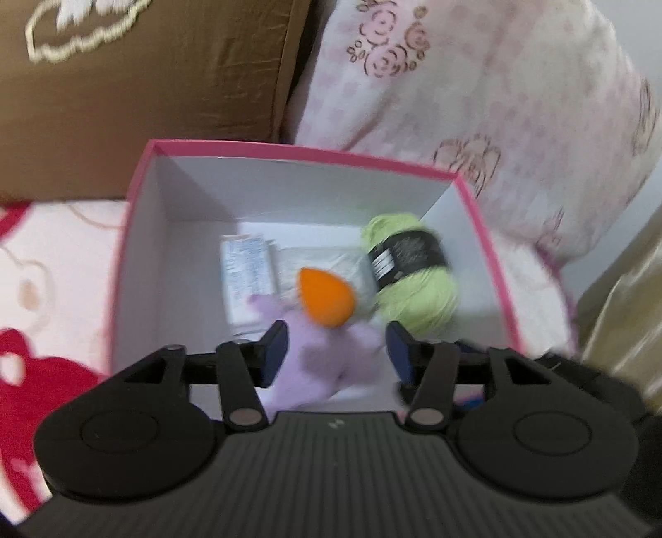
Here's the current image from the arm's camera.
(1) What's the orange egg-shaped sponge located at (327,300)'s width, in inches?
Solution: 1.9in
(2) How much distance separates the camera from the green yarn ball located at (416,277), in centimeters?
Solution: 26.1cm
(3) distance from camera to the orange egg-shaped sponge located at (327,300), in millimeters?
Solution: 235mm
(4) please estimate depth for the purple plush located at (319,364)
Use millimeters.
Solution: 235mm
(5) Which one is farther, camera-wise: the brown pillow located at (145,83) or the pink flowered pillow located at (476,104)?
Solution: the pink flowered pillow
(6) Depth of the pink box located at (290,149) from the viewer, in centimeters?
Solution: 23.7cm
